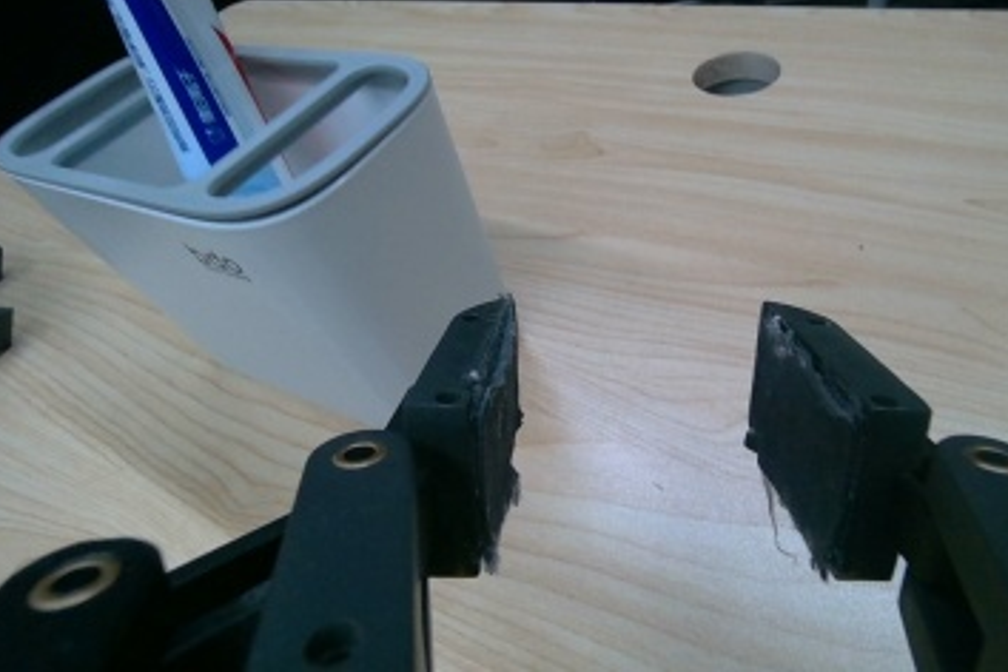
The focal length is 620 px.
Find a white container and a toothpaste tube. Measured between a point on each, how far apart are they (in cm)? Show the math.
White container: pixel (317, 277), depth ≈ 16.2 cm
Toothpaste tube: pixel (166, 18), depth ≈ 17.5 cm
Offset in the image plane ≈ 9.0 cm
Depth offset = 17.5 − 16.2 = 1.3 cm
Distance = √(offset in the image plane² + depth offset²) = √(9.0² + 1.3²) = 9.1 cm
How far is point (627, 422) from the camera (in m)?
0.22
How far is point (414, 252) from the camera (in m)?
0.18
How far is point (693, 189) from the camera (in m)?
0.30
